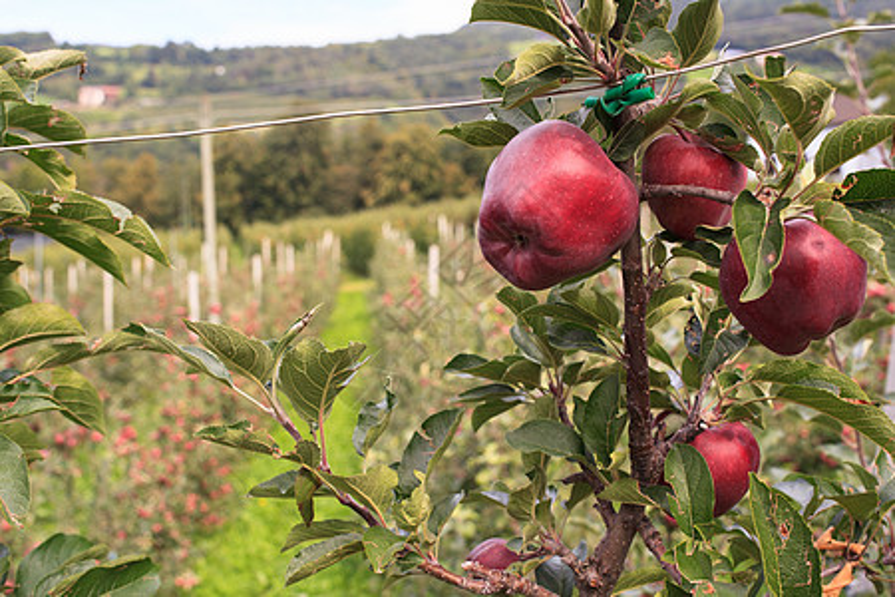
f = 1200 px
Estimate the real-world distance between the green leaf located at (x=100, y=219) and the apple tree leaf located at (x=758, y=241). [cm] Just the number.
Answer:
37.4
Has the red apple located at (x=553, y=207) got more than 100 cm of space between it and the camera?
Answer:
No.
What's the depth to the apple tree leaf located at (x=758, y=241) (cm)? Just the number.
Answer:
53.5
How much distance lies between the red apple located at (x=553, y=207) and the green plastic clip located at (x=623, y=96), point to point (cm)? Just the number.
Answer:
6.6
